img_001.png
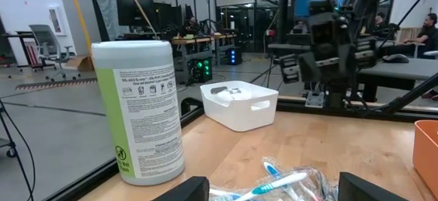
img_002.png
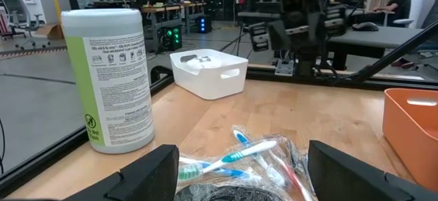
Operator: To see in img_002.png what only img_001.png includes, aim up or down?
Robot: up
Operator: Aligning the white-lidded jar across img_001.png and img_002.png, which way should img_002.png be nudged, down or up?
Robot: down
